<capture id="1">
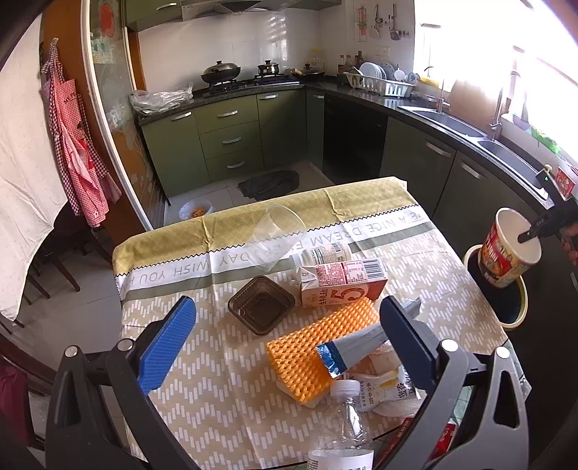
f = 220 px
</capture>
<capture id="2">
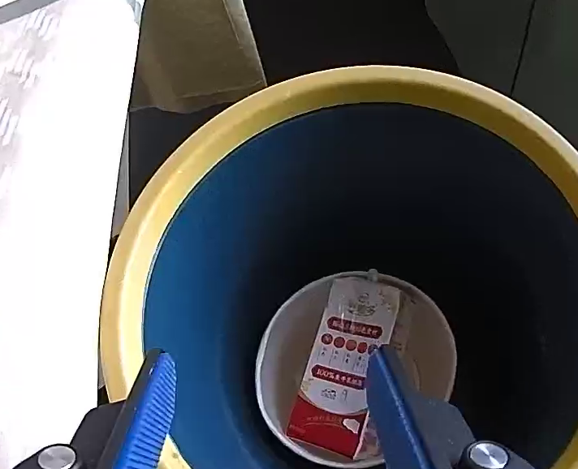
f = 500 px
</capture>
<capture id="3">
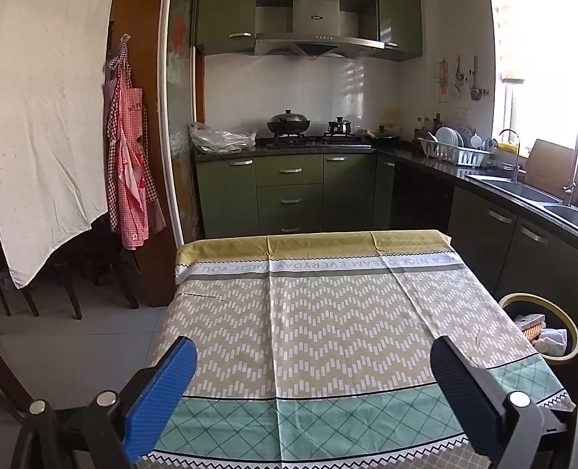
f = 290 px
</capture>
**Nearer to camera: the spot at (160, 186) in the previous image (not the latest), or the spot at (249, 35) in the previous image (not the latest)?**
The spot at (160, 186) in the previous image (not the latest).

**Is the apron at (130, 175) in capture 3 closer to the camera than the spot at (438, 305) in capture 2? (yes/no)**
No.

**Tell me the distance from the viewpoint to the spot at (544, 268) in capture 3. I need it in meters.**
0.65 metres.

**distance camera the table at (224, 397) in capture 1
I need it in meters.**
0.21 metres.

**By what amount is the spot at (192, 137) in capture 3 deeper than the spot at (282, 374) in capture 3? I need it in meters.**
1.40 metres.

